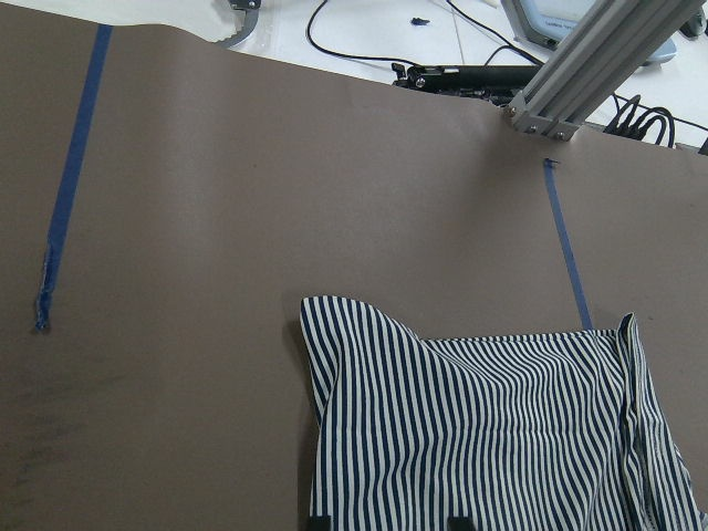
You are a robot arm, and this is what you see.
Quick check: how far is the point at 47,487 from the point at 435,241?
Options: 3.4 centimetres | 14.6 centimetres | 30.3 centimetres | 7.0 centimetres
30.3 centimetres

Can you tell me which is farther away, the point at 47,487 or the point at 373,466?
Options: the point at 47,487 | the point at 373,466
the point at 373,466

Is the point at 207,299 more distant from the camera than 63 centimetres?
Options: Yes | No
No

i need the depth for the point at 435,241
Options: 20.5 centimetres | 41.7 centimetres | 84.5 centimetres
41.7 centimetres

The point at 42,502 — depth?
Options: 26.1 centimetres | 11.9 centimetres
26.1 centimetres

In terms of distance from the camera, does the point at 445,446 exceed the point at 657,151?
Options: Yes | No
No

